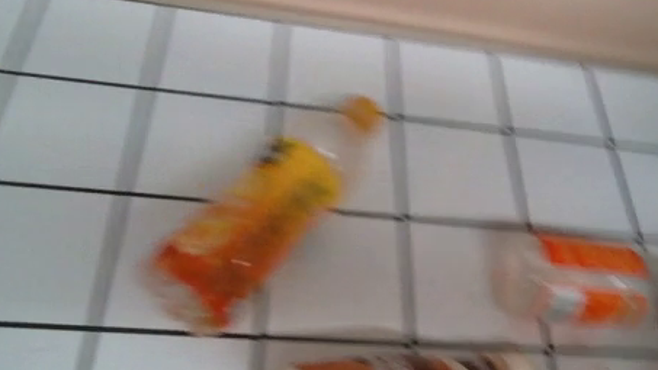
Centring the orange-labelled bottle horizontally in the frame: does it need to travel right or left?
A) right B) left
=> A
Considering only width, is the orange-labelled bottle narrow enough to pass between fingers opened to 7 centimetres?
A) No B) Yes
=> B
